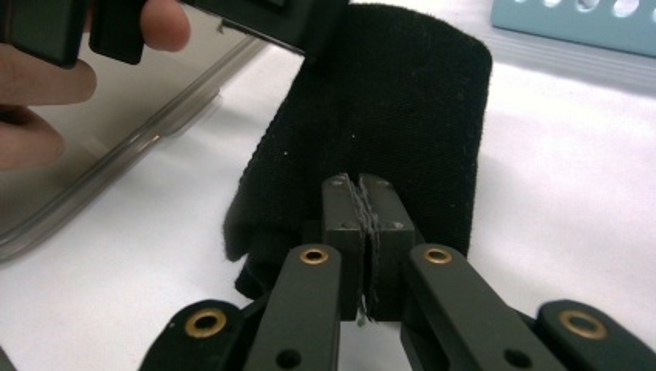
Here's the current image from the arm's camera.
Need the closer of point [85, 215] and point [296, 62] to the camera.

point [85, 215]

Range to the sock at [387, 108]?

11.2cm

If I'm looking through this camera, how far away is point [588, 340]?

4.9cm

Depth reading at point [102, 23]?

11.1cm

